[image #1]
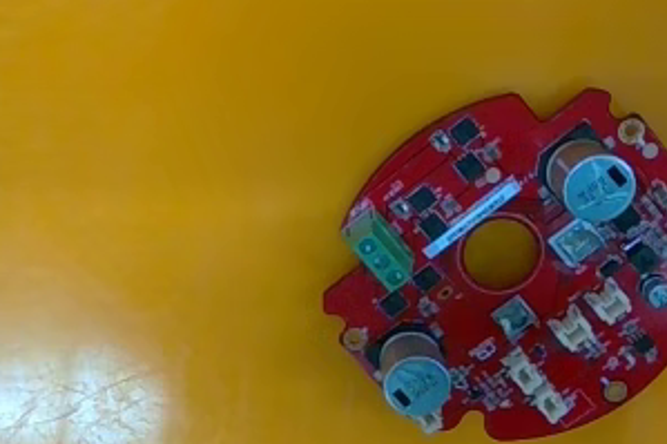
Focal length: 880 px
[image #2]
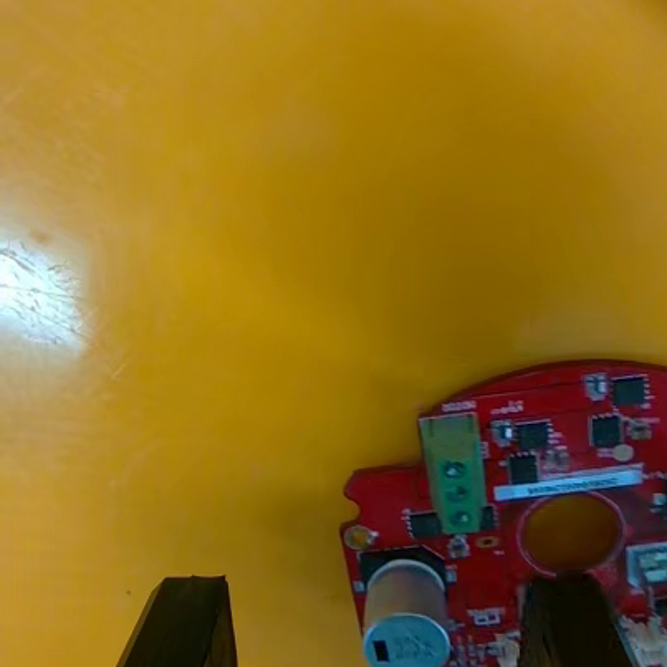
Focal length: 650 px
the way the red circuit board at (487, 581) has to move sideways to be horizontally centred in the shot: left.
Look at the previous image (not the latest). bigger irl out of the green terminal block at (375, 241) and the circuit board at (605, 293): the circuit board
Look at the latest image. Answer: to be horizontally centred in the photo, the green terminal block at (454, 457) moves left.
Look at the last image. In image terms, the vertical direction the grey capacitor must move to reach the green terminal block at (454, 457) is up.
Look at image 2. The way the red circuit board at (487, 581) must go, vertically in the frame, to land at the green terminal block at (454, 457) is up.
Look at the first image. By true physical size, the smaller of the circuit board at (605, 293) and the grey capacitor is the grey capacitor.
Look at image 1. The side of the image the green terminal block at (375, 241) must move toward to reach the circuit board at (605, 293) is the right.
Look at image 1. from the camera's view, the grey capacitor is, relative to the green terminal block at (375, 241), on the right.
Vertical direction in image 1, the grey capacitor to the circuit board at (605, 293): down.
